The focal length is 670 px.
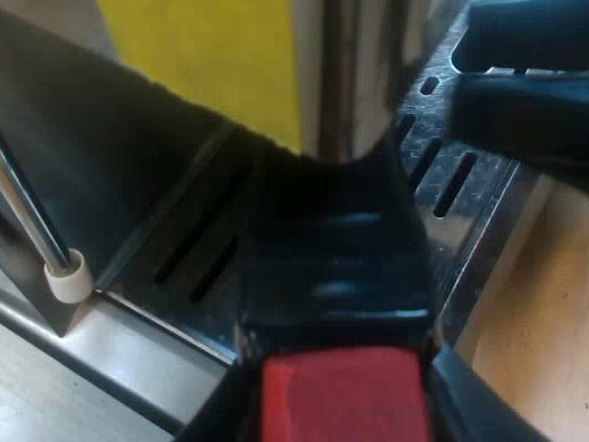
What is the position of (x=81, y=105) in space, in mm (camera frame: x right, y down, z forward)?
(-62, -34, 199)

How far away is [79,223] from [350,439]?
0.167 meters

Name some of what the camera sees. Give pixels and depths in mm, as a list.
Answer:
- slotted drip tray [185,266]: 255 mm
- yellow panel [212,22]: 68 mm
- steam wand [17,199]: 183 mm
- wooden tabletop [581,335]: 298 mm

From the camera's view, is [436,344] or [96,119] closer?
[436,344]

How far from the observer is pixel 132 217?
0.831 feet

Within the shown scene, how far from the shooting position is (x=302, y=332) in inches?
3.13

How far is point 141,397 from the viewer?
0.236m

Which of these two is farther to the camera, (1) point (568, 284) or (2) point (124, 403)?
(1) point (568, 284)

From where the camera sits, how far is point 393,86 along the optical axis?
0.249 feet

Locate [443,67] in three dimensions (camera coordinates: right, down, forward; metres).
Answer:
(0.067, -0.069, 0.306)

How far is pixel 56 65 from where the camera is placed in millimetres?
182

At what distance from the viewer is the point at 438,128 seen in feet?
0.945

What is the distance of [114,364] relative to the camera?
0.241 meters

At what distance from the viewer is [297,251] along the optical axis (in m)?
0.084

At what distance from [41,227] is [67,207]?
0.061 ft

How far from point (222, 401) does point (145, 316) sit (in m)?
0.161

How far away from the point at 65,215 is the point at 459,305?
0.140m

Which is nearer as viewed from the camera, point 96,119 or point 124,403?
point 96,119
